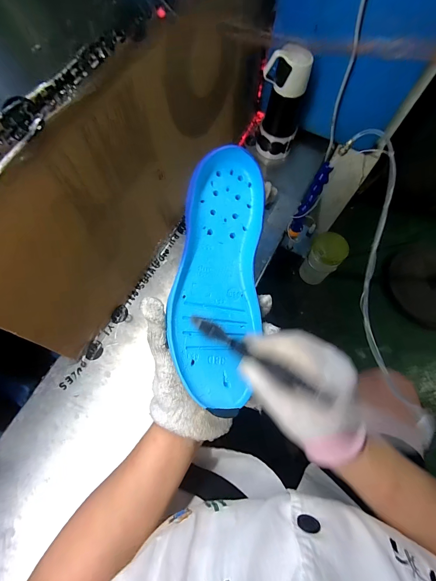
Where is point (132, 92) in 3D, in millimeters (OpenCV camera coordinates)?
(-97, -226, 331)

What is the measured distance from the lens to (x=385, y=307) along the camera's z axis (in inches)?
49.37

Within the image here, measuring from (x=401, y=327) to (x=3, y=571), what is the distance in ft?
4.77

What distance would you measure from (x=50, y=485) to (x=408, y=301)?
140.4 centimetres

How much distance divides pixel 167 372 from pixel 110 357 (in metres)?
0.25

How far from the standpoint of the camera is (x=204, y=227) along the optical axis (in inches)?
11.99

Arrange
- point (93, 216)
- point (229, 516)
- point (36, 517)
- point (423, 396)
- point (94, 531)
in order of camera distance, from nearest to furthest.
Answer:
point (229, 516) < point (94, 531) < point (93, 216) < point (36, 517) < point (423, 396)

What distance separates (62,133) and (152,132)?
14.9 cm

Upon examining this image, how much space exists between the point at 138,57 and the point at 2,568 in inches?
26.24

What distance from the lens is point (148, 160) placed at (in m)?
0.42

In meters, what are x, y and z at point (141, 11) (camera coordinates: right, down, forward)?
(-0.078, -0.285, 0.296)

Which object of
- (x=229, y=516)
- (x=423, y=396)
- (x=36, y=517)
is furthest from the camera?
(x=423, y=396)

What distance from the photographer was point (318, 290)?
115.4cm

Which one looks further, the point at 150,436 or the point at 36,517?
the point at 36,517

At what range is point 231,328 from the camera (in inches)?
11.89

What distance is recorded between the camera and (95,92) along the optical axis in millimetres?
289

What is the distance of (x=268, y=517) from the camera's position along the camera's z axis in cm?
23.1

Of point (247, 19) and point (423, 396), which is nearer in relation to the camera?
point (247, 19)

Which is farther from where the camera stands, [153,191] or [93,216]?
[153,191]

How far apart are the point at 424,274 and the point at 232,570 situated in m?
1.35

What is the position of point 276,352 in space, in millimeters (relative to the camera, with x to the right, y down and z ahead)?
(46, 50, 230)

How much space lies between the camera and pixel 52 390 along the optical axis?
1.533 ft

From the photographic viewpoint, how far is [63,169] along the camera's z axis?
0.30 meters
